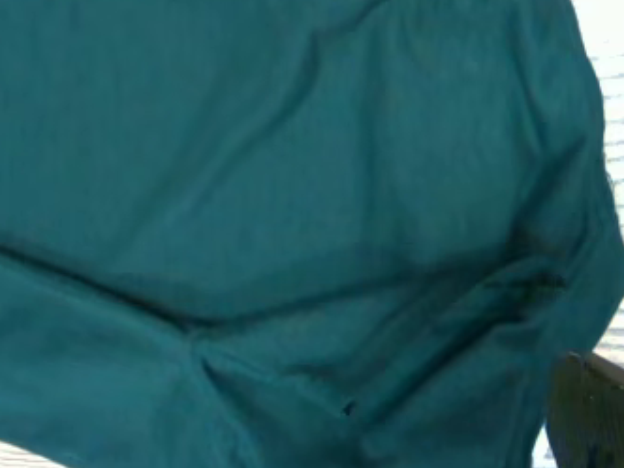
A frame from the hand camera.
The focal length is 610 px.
**Question:** For this frame, decide whether the end effector is aligned with the fabric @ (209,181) to within 2 inches.
**Answer:** no

**Question:** How far must the end effector move forward until its tips are level with the fabric, in inches?
**Answer:** around 9.7 inches

